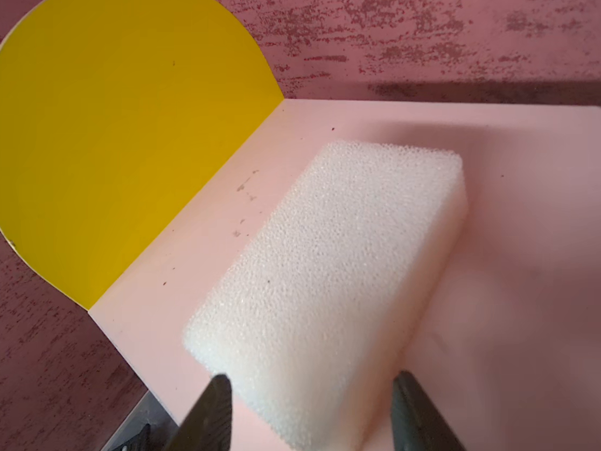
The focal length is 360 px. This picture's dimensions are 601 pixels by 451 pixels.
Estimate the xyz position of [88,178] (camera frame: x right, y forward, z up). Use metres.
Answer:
(-0.121, 0.207, 0.026)

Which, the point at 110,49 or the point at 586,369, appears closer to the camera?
the point at 586,369

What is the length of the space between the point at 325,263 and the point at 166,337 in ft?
0.323

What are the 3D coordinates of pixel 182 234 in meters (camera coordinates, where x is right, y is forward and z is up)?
(-0.076, 0.235, -0.004)

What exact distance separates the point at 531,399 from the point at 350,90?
1.166 ft

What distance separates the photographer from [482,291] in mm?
134

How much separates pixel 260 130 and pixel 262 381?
0.196 metres

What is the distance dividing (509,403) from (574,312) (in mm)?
35

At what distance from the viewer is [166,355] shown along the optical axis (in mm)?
179

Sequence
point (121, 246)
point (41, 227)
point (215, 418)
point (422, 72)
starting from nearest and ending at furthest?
point (215, 418) < point (41, 227) < point (121, 246) < point (422, 72)

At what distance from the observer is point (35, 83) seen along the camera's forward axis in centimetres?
18.0

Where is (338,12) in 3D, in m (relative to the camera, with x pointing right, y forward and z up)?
(0.037, 0.337, 0.195)

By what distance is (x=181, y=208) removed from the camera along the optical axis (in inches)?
9.93

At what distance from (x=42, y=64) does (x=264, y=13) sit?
28.3cm

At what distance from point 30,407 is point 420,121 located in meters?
0.741

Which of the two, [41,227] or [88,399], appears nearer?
[41,227]

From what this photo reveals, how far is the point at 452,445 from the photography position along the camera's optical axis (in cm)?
7.2

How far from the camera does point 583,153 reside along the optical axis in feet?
0.490

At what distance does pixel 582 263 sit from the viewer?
0.125m

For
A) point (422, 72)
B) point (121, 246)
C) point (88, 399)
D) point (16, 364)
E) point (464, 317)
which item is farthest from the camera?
point (88, 399)

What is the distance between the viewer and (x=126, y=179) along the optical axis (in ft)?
0.727

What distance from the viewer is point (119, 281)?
0.231m

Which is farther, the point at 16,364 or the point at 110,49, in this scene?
the point at 16,364
